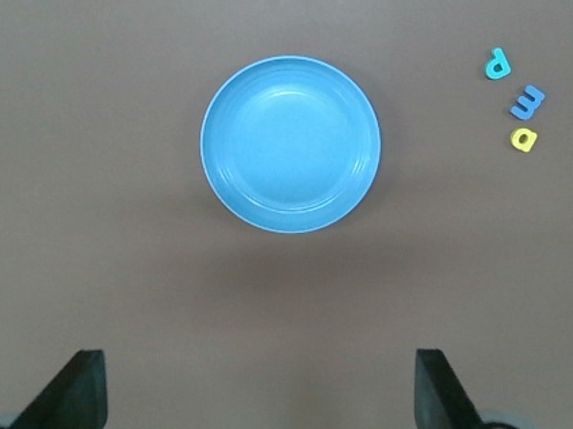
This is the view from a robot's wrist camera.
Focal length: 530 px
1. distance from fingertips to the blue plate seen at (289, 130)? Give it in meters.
0.442
